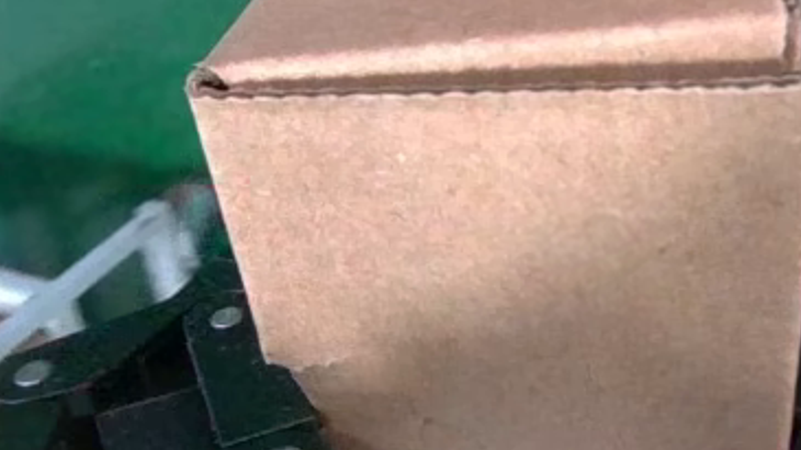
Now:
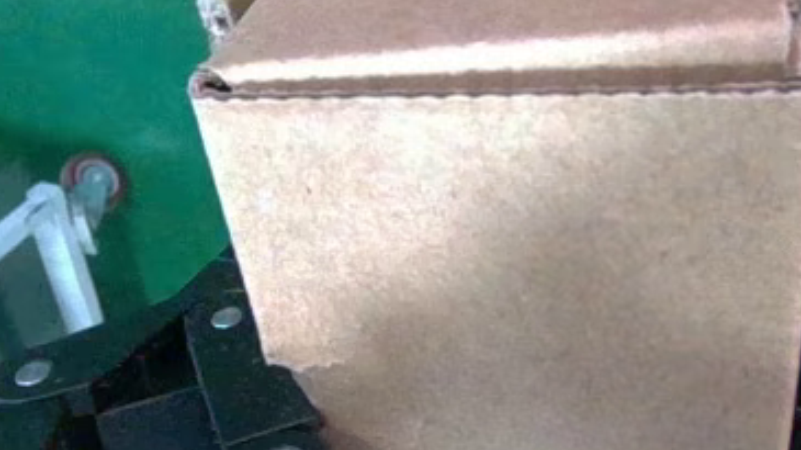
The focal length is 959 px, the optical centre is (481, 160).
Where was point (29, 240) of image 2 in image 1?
[138, 253]
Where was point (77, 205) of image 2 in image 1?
[181, 221]
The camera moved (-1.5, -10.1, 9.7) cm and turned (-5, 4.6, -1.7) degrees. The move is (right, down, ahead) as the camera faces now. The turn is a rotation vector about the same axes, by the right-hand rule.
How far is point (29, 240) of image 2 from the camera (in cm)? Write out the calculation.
Same point in image 1: (138, 253)
Lens distortion: small
With the camera's turn undone = (138, 253) rotated by (5, -4.6, 1.7) degrees = (49, 159)
Parallax in y = 159 - 240 = -81 px
Pixels from centre = 159 - 160 = -1 px
Depth = (focal length × move down - pixels from centre × move ahead) / parallax = (959 × (-10.1) - (-1) × 9.7) / (-81) = (-9685.9 - (-9.7)) / (-81) = -9676.2 / (-81) = 119.5 cm
